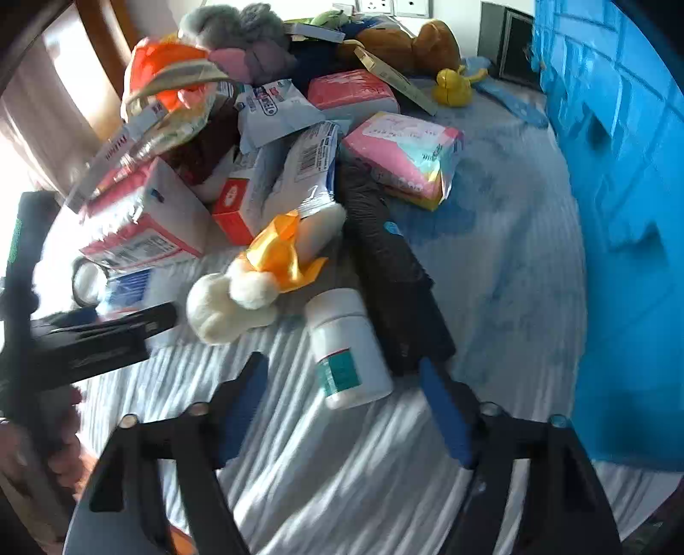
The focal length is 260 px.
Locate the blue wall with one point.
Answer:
[633, 213]

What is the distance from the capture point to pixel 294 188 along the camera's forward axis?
0.173 metres

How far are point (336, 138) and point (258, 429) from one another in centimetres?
20.9

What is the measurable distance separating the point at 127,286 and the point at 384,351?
25.1cm

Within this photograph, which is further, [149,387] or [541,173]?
[541,173]

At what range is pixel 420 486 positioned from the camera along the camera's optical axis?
4.44 inches

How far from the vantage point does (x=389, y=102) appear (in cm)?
19.5

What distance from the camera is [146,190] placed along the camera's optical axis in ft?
0.420

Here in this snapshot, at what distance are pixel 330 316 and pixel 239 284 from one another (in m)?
0.050

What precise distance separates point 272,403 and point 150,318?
9.5cm

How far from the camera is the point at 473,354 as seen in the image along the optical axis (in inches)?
5.60

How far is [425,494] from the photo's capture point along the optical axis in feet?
0.361

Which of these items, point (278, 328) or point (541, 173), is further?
point (541, 173)

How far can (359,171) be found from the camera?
0.571 ft

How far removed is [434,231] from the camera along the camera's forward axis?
182 mm

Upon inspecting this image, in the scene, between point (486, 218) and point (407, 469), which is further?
point (486, 218)

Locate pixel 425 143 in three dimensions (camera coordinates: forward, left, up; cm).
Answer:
(15.9, -5.9, 10.3)

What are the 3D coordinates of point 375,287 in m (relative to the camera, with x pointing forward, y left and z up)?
(0.137, -0.018, 0.001)

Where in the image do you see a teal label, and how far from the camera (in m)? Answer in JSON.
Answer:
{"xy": [340, 374], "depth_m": 0.116}
